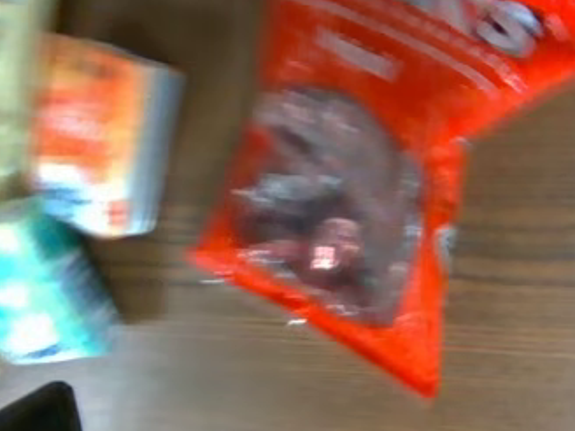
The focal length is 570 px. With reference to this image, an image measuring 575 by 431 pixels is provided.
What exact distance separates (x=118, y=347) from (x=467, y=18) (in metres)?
0.22

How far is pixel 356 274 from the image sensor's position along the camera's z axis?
19.2cm

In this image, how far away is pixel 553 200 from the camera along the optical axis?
0.19 meters

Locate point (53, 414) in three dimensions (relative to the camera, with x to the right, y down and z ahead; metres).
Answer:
(-0.036, 0.031, 0.091)

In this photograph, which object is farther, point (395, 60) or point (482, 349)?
point (482, 349)

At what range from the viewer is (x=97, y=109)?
234mm

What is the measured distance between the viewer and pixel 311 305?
8.10 inches

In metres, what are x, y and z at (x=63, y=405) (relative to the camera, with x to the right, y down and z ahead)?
(-0.035, 0.030, 0.094)

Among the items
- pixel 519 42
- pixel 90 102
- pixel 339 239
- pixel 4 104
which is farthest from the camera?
pixel 4 104

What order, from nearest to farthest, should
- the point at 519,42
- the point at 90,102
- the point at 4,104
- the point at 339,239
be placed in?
the point at 519,42 < the point at 339,239 < the point at 90,102 < the point at 4,104

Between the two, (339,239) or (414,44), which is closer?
(414,44)

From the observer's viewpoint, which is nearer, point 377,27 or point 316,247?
point 377,27

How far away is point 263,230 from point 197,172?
0.186ft

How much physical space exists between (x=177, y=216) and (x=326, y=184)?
92 millimetres

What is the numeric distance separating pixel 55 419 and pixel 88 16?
0.22 m

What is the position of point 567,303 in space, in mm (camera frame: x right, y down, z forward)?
(101, 32, 197)

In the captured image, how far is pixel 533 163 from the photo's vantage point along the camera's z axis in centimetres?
19.5

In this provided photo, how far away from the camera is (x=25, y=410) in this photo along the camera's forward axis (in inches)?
3.31

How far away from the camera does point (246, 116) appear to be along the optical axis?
0.24m

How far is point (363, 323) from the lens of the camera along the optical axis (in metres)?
0.20

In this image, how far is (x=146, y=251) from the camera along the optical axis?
10.61 inches

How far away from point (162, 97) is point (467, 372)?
16.3 cm

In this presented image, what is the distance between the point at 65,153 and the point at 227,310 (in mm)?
95
